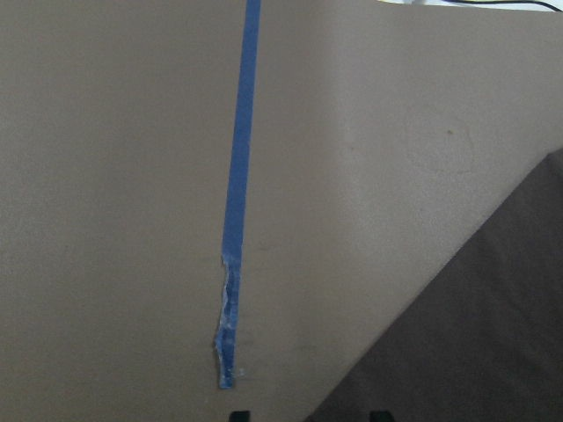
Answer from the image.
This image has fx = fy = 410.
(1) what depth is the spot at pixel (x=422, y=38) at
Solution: 278 millimetres.
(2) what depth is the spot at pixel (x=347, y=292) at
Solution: 193 millimetres.
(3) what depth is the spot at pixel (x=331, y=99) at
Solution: 249 millimetres.
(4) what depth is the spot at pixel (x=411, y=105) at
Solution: 250 millimetres.
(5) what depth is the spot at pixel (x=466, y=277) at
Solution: 198 millimetres.
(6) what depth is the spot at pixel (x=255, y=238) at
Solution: 204 millimetres.
